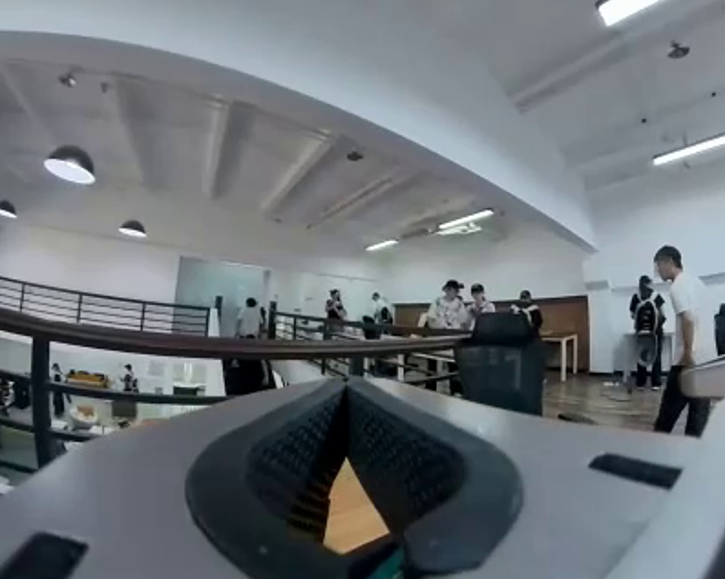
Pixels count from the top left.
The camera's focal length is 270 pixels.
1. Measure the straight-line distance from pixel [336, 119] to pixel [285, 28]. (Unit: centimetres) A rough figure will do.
63
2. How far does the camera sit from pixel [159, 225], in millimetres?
4935
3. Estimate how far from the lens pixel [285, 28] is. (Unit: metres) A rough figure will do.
1.07
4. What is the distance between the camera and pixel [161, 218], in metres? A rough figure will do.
4.95
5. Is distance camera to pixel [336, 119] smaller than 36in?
No
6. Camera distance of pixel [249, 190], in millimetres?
5486
